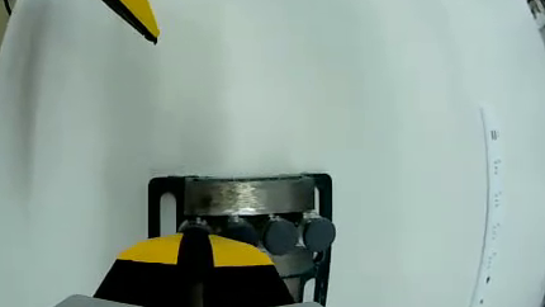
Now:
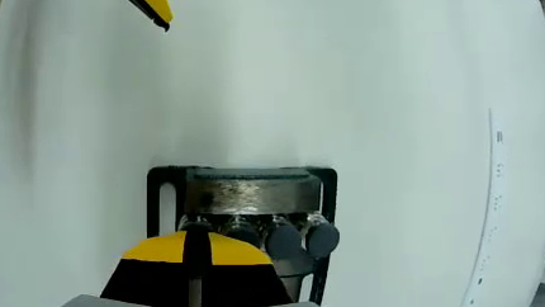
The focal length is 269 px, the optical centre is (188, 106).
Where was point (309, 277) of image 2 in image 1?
[312, 279]
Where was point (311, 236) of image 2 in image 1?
[307, 231]
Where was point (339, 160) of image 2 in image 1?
[333, 165]
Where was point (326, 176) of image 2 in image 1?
[321, 182]
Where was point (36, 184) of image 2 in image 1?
[36, 195]
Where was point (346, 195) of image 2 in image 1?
[343, 199]
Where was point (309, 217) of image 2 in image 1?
[305, 215]
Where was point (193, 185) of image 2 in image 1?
[192, 188]
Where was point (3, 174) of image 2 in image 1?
[4, 185]
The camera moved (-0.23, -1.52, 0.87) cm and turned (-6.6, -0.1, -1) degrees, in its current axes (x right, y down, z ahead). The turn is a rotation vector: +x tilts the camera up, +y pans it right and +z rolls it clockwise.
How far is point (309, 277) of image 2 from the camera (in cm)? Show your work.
Same point in image 1: (312, 279)
Lens distortion: too large to triangulate
Depth by eye ≈ 16.6 cm
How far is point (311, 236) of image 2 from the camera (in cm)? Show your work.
Same point in image 1: (307, 231)
Lens distortion: too large to triangulate
Depth by eye ≈ 11.5 cm
